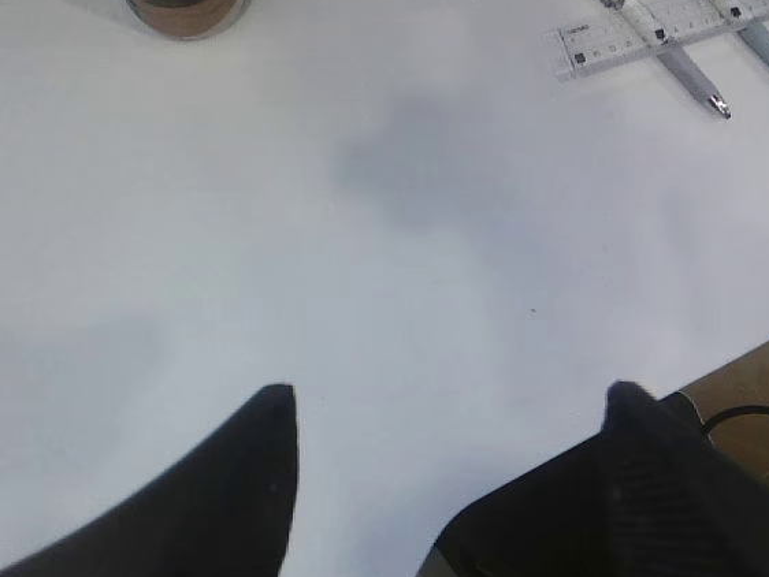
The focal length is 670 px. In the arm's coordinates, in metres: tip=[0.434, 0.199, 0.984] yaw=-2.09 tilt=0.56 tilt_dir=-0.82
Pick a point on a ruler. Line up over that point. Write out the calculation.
Ruler: pixel (604, 43)
Where the gripper would land: (363, 387)
Gap right in the image ≈ 0.125 m
Gap up in the image ≈ 0.186 m
Image right, in the arm's axes = (cos(yaw), sin(yaw)) = (cos(-2.09), sin(-2.09)) = (-0.496, -0.868)
Image up, in the arm's axes = (-sin(yaw), cos(yaw)) = (0.868, -0.496)
Move = gap right · image right + gap up · image up = 0.125 · (-0.496, -0.868) + 0.186 · (0.868, -0.496) = (0.099, -0.201) m
New position = tip + move = (0.434, 0.199) + (0.099, -0.201) = (0.533, -0.002) m
Length of the move = √(0.099² + (-0.201)²) = 0.224 m
Lined up before moving (within 0.02 m)? 0.224 ≥ 0.02, so no
